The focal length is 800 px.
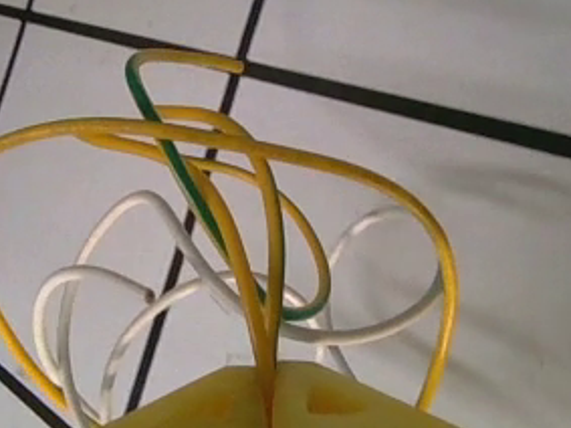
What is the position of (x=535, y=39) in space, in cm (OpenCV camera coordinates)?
(4.4, -3.1, 14.0)

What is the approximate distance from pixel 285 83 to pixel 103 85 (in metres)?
0.07

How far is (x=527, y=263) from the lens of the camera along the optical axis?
13.7 centimetres

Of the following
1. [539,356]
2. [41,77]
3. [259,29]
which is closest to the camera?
[539,356]

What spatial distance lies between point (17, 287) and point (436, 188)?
0.440 feet

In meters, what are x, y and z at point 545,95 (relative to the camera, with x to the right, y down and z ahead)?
(0.045, -0.021, 0.138)

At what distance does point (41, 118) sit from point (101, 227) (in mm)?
52

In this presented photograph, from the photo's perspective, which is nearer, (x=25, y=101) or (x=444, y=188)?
(x=444, y=188)

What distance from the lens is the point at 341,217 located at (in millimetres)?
161

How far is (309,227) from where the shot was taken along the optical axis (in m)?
0.16

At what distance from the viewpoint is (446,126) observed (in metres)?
0.15

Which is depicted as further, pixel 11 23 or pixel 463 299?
pixel 11 23

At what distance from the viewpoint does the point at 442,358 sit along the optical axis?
14.2 centimetres

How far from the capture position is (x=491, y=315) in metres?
0.14

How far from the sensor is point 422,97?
0.501ft

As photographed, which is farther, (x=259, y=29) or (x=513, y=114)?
(x=259, y=29)

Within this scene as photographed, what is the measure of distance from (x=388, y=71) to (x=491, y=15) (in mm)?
23

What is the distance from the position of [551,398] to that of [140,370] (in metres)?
0.10

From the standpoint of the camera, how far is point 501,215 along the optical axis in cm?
14.0

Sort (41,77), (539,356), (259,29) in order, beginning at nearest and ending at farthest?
(539,356) < (259,29) < (41,77)

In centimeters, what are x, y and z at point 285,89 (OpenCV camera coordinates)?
(0.0, -2.8, 17.5)

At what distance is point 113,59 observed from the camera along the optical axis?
21.5 cm

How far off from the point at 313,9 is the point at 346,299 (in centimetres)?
6.3
